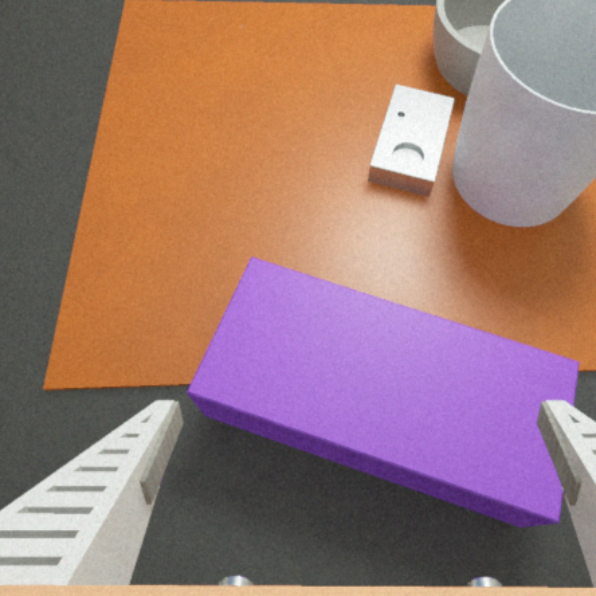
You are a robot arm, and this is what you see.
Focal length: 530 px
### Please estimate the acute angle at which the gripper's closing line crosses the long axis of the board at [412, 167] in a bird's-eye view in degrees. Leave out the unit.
75

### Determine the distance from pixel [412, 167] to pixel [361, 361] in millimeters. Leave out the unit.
150

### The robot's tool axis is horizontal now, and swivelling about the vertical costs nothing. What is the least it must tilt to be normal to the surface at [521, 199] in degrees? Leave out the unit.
5

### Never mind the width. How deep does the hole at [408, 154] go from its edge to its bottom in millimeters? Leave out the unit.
6

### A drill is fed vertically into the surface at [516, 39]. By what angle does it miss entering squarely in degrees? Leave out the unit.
89

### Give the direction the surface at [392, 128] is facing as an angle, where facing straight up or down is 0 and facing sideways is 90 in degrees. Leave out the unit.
0

